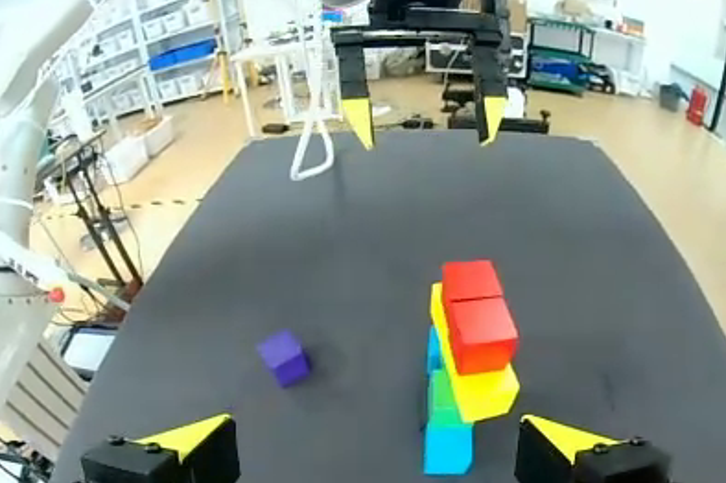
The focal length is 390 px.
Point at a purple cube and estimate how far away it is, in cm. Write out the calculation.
Pixel: (286, 356)
Edge pixels: (273, 334), (297, 382)
Span in the image = sqrt((297 - 273)^2 + (382 - 334)^2) = 54 px
Real span ≈ 4.4 cm
Distance = focal length * real span / span in the image = 390 * 4.4 / 54 = 31.8 cm
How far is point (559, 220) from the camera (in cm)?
46.5
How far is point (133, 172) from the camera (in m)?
2.39
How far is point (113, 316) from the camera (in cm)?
109.3
